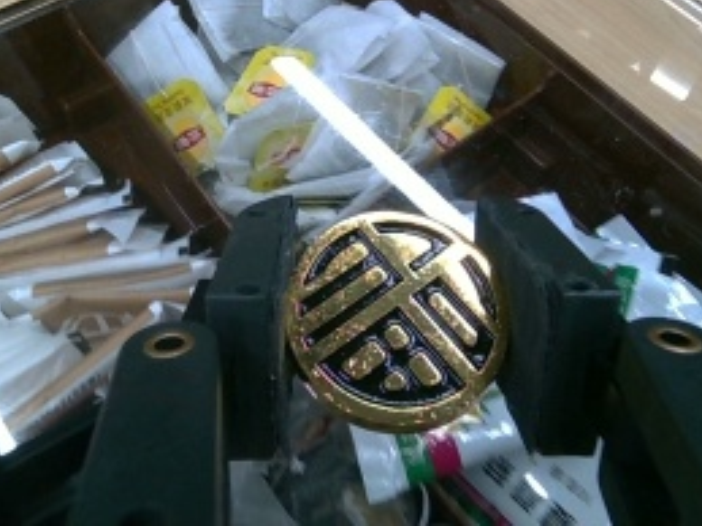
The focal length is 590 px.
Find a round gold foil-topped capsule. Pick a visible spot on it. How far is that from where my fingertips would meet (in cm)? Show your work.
Where the fingertips would meet: at (381, 245), depth ≈ 11.2 cm
Round gold foil-topped capsule: at (394, 310), depth ≈ 8.0 cm
Forward = object depth − fingertip depth = 8.0 − 11.2 = -3.2 cm
Right of the fingertips ≈ -0.1 cm
Down from the fingertips ≈ 0.6 cm
Distance = √(forward² + right² + down²) = √((-3.2)² + (-0.1)² + 0.6²) = 3.3 cm
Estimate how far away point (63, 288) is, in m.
0.162
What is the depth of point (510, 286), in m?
0.083
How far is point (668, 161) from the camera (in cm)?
18.9
